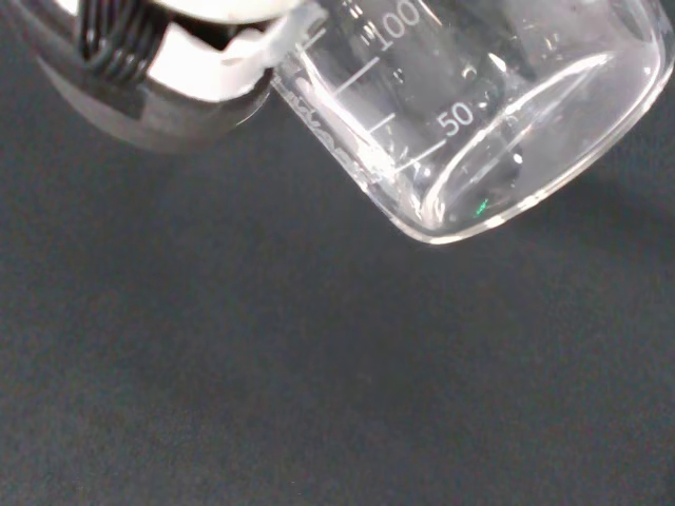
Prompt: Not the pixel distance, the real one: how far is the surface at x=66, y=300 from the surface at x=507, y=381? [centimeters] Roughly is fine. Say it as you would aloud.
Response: Seventeen centimetres

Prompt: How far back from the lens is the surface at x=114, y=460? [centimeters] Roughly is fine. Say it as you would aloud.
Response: Twenty-three centimetres

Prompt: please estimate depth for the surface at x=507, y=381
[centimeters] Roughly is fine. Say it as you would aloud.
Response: Twenty-five centimetres

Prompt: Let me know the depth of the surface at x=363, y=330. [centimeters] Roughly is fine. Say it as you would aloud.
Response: Twenty-five centimetres

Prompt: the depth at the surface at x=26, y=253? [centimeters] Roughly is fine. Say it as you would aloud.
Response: Twenty-five centimetres

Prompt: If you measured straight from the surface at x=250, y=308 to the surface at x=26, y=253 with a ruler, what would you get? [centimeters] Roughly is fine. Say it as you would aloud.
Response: Nine centimetres

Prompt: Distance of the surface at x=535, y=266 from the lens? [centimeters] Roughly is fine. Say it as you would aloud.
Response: Twenty-six centimetres

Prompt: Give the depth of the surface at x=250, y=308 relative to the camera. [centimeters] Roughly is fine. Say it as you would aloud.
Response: Twenty-five centimetres

